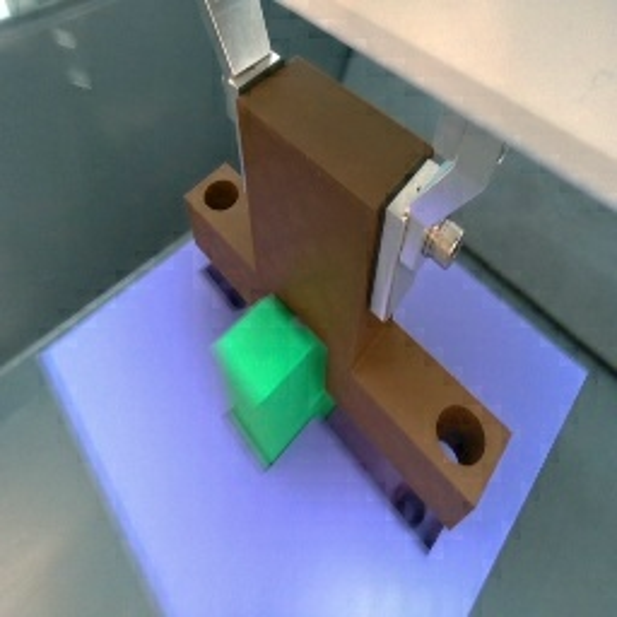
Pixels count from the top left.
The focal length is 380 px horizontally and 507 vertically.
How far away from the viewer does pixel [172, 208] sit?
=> approximately 0.326 metres
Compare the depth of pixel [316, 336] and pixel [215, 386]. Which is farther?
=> pixel [215, 386]
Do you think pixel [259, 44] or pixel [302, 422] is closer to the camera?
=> pixel [259, 44]
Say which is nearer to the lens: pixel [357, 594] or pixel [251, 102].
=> pixel [251, 102]
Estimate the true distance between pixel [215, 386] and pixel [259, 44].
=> approximately 0.135 metres
